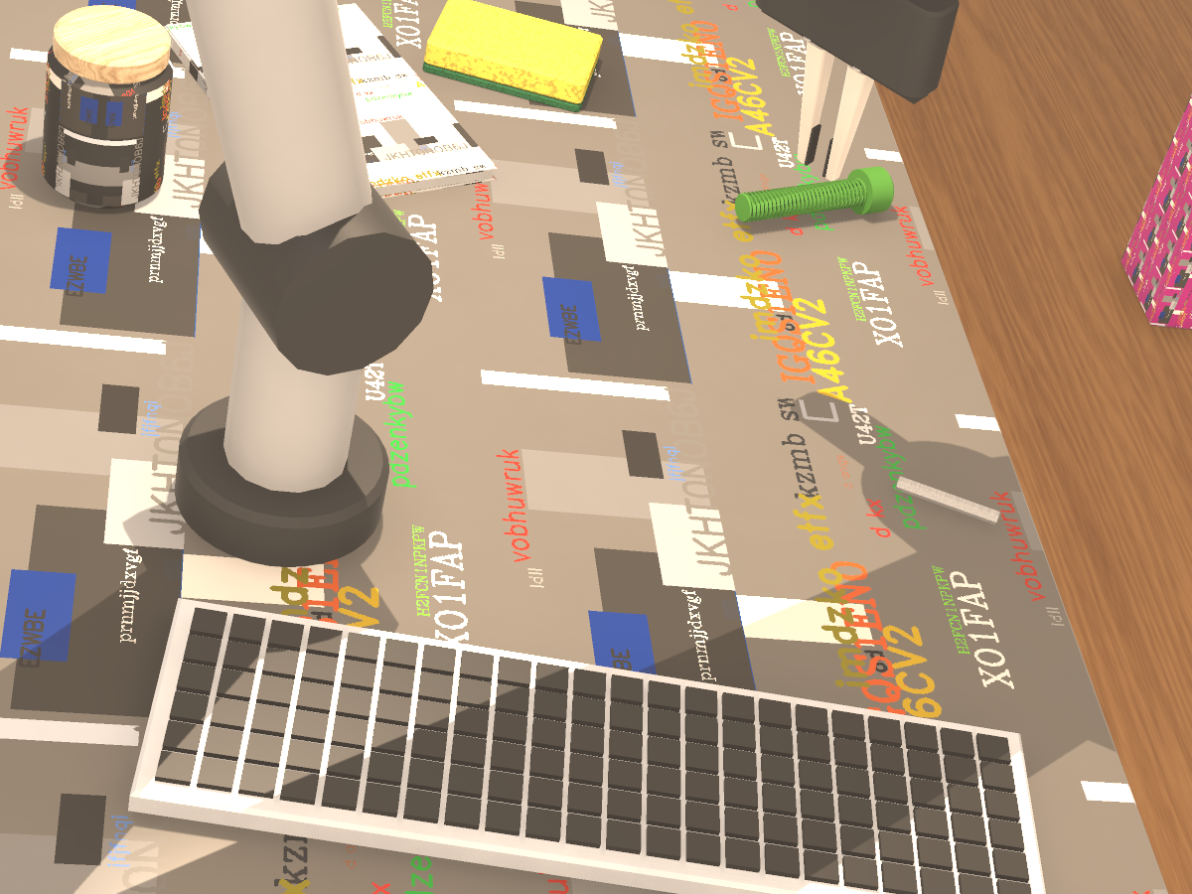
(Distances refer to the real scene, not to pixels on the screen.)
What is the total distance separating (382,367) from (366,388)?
0.02 metres

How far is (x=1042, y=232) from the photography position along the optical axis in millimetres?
2775

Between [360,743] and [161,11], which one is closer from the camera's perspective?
[360,743]

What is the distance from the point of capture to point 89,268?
1325 mm

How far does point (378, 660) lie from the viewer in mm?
1111

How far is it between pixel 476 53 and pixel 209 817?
691 millimetres

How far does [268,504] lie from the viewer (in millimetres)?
1150

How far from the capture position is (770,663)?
1185mm

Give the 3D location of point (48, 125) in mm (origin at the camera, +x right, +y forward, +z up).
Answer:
(-327, 1349, 192)

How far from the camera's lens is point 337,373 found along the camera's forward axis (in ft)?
3.67

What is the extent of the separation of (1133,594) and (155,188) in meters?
1.25

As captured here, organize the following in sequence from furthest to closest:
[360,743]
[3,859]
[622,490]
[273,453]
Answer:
[622,490], [273,453], [360,743], [3,859]

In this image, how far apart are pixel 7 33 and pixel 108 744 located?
24.76 inches

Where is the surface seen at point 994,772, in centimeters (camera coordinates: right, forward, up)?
(20.0, 113.3, -16.3)

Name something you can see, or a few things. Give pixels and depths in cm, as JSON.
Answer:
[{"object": "sponge", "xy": [513, 54], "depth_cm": 156.2}, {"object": "bolt", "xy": [820, 197], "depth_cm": 150.7}]

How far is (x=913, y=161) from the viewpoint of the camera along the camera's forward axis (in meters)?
2.85

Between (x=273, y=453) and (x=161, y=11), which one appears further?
(x=161, y=11)

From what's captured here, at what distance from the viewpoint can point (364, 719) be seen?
1.08 meters
